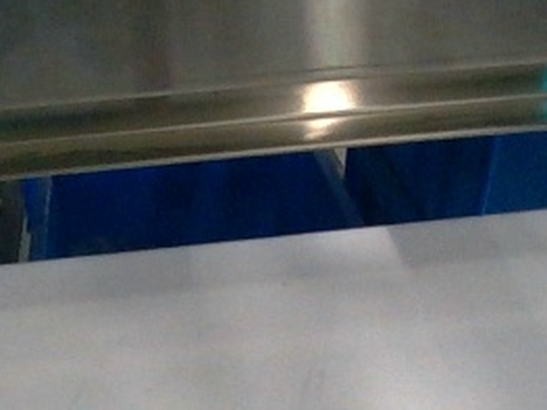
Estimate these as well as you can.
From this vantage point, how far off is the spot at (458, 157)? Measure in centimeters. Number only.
78.8
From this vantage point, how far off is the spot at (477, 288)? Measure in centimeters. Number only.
42.8
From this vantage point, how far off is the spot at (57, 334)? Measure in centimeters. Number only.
39.6
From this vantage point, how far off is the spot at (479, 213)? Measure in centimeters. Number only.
77.3
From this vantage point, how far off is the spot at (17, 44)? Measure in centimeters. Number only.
32.7
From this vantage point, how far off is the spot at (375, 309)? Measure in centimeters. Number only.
41.4
